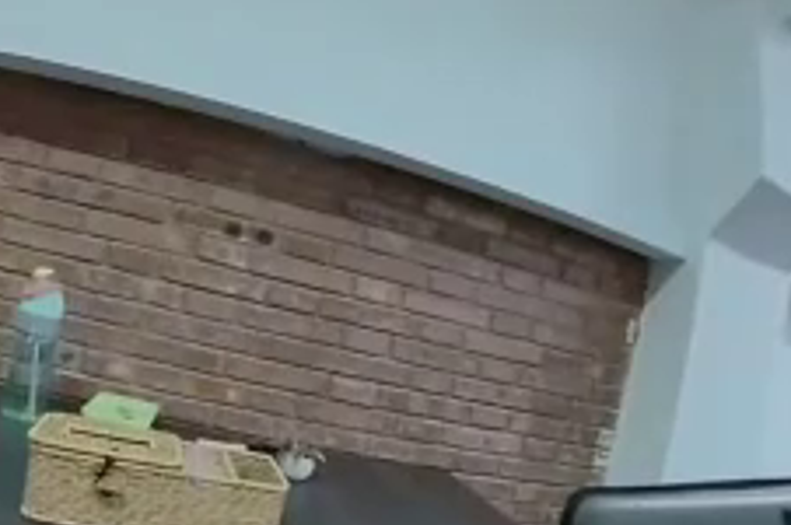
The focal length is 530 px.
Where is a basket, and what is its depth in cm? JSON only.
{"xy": [96, 477], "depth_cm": 56.0}
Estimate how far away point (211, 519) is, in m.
0.608
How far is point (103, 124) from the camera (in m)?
1.092
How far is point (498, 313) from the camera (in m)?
1.301
